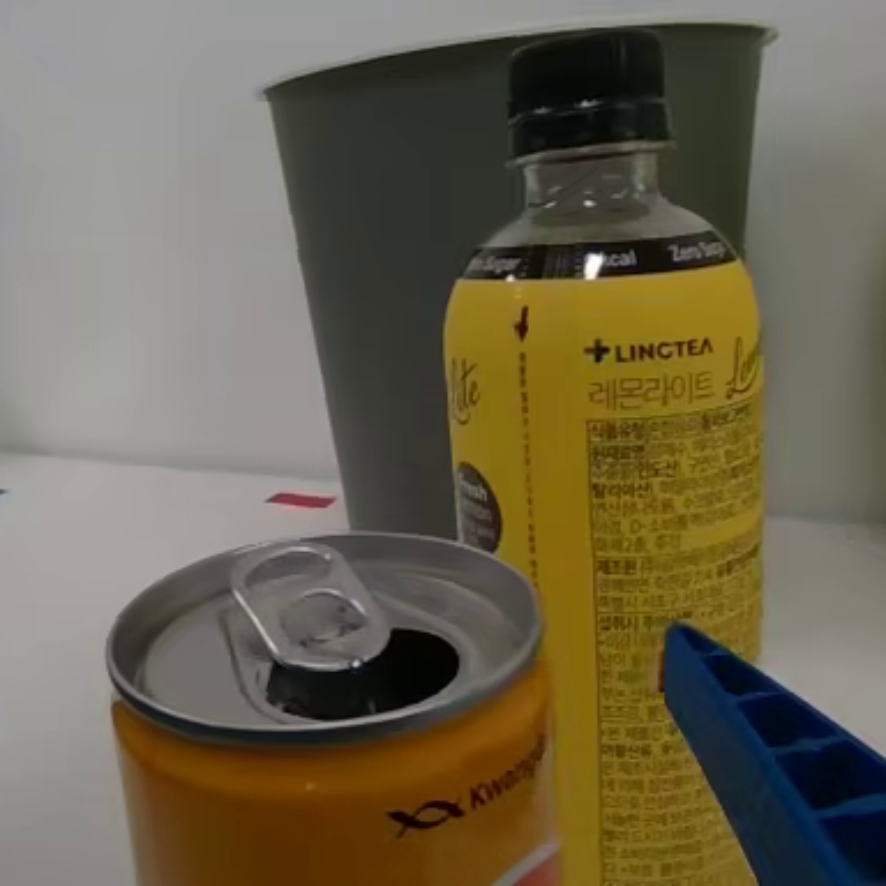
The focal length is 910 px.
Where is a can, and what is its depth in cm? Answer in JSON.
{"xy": [342, 861], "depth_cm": 8.6}
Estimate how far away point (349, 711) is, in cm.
9.4
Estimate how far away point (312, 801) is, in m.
0.09
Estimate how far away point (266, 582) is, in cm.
11.9
